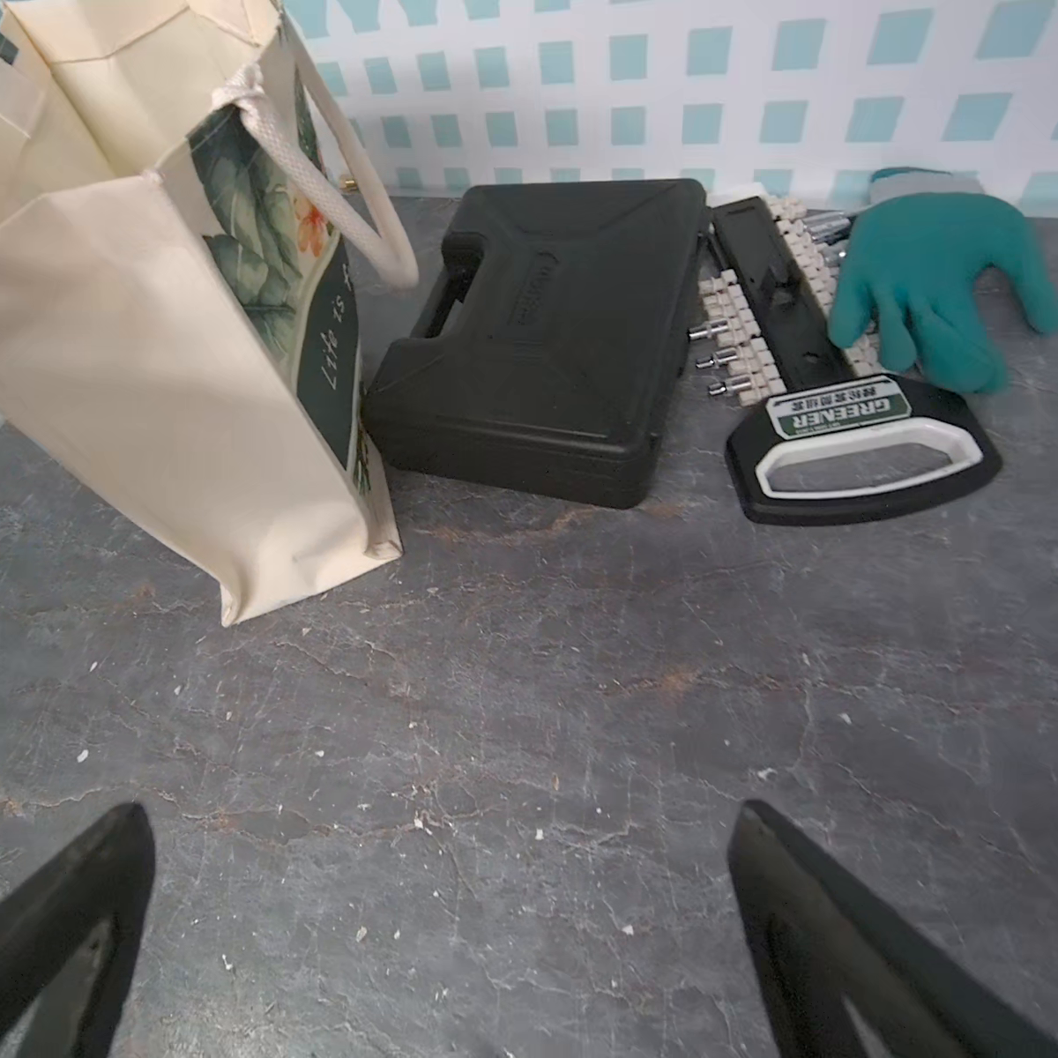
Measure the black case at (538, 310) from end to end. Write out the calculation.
Real size ~ 22.9 cm
Edges: (505, 487), (562, 183)
Apparent size = sqrt((562 - 505)**2 + (487 - 183)**2) = 309 px
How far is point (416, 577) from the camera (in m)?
0.393
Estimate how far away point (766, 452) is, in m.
0.355
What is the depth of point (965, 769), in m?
0.268
